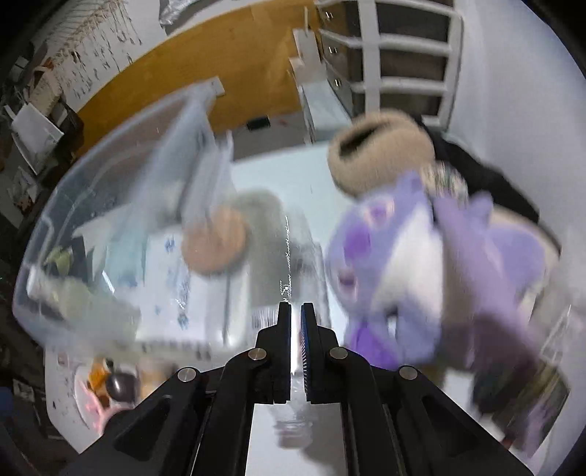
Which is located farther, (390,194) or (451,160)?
(451,160)

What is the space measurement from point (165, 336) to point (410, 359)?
30.9 cm

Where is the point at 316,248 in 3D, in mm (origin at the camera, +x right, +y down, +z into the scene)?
(29, -5, 308)

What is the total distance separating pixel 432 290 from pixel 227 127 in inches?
41.60

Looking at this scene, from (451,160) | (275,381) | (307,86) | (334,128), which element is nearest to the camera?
(275,381)

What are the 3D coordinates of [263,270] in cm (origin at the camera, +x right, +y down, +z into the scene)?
(-4.4, 2.5, 30.8)

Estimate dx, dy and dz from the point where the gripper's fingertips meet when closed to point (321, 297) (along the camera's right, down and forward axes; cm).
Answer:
(3.0, 2.0, 14.4)

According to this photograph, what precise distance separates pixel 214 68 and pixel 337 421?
3.601ft

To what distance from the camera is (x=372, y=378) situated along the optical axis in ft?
0.212

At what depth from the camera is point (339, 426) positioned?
196 millimetres

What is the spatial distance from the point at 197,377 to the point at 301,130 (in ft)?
2.889

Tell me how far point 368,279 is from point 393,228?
0.170 feet

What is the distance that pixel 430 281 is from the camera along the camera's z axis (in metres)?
0.164

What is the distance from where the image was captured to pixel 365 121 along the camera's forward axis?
11.18 inches

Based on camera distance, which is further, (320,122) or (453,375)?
(320,122)

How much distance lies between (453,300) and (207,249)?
297 millimetres

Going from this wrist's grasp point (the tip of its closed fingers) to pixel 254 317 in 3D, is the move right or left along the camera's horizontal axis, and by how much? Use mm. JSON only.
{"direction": "left", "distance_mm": 53}

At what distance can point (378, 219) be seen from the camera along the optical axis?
0.654 ft

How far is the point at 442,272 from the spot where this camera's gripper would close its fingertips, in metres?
0.125

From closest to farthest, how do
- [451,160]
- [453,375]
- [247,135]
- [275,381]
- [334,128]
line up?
1. [275,381]
2. [453,375]
3. [451,160]
4. [334,128]
5. [247,135]

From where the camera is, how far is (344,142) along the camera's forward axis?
31.4 cm

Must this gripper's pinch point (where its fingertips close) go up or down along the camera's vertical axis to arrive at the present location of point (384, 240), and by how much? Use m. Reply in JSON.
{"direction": "up", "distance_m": 0.046}

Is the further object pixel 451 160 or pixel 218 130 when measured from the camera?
pixel 218 130

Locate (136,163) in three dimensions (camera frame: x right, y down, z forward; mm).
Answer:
(-246, -136, 266)

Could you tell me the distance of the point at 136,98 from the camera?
66.3 centimetres

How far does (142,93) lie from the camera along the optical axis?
653 mm

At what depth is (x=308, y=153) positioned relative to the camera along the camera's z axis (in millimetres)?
410
